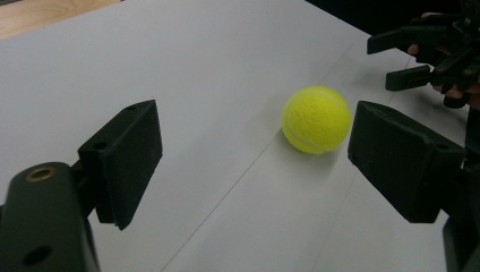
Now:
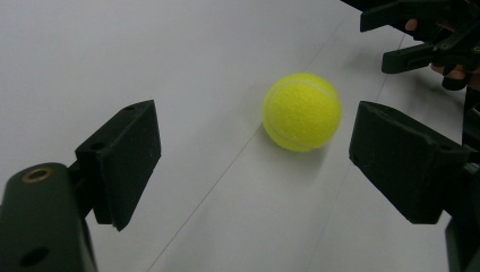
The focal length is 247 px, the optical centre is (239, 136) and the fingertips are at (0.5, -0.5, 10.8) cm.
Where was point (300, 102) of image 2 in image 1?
[316, 110]
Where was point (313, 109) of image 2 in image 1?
[326, 116]
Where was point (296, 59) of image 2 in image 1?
[311, 75]
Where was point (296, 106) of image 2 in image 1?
[312, 113]
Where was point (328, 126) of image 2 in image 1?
[340, 131]
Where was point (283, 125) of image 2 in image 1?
[301, 129]
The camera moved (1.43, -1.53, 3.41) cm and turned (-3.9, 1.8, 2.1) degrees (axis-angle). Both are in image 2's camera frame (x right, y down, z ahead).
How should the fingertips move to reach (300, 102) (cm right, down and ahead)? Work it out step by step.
Same point in image 1: (316, 110)
Lens distortion: small
Corrected for the turn = (316, 110) rotated by (3.9, -1.8, -2.1) degrees = (307, 90)
Parallax in y = 90 - 102 = -12 px
Pixels from centre = 90 - 136 = -46 px
Depth = (focal length × move down - pixels from centre × move ahead) / parallax = (247 × (-1.53) - (-46) × 3.41) / (-12) = (-377.91 - (-156.86)) / (-12) = -221.05 / (-12) = 18.4 cm
Right of the camera = (x - centre x) × depth / focal length = (300 - 239) × 18.4 / 247 = 4.5 cm
Down from the camera = (y - centre y) × depth / focal length = (102 - 136) × 18.4 / 247 = -2.5 cm
Offset = (right, down, depth) - fingertips = (4.5, -2.5, 18.4) - (0.5, -0.5, 10.8) = (4.0, -2.0, 7.6) cm
Would the fingertips close on that exact spot? no
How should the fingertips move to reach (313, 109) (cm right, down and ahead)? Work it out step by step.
Same point in image 1: (326, 116)
Lens distortion: small
Corrected for the turn = (326, 116) rotated by (3.9, -1.8, -2.1) degrees = (317, 96)
Parallax in y = 96 - 109 = -13 px
Pixels from centre = 96 - 136 = -40 px
Depth = (focal length × move down - pixels from centre × move ahead) / parallax = (247 × (-1.53) - (-40) × 3.41) / (-13) = (-377.91 - (-136.4)) / (-13) = -241.51 / (-13) = 18.6 cm
Right of the camera = (x - centre x) × depth / focal length = (313 - 239) × 18.6 / 247 = 5.6 cm
Down from the camera = (y - centre y) × depth / focal length = (109 - 136) × 18.6 / 247 = -2.0 cm
Offset = (right, down, depth) - fingertips = (5.6, -2.0, 18.6) - (0.5, -0.5, 10.8) = (5.1, -1.5, 7.8) cm
Would the fingertips close on that exact spot? no
